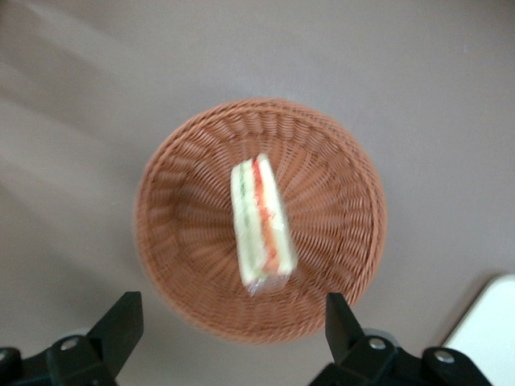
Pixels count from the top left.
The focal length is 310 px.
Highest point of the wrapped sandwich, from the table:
12.7 centimeters
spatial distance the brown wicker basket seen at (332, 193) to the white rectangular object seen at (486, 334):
30.1 centimeters
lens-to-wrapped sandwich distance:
29.9 centimeters
